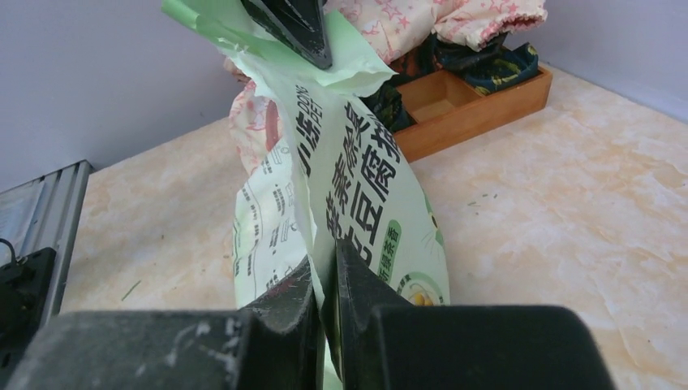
### Tell me the gap between the fingertips and the wooden tray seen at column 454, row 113. [metres]
Estimated at 0.306 meters.

